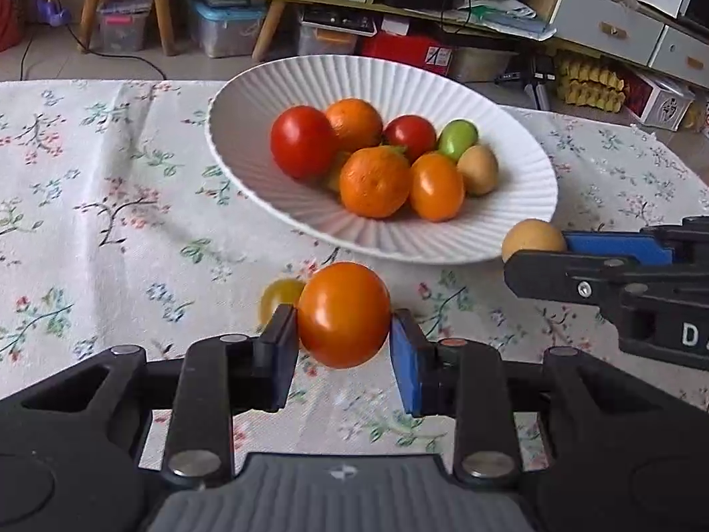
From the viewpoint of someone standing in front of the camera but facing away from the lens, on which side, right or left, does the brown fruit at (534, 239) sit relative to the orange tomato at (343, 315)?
right
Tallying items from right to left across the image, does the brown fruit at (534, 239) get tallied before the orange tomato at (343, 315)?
yes
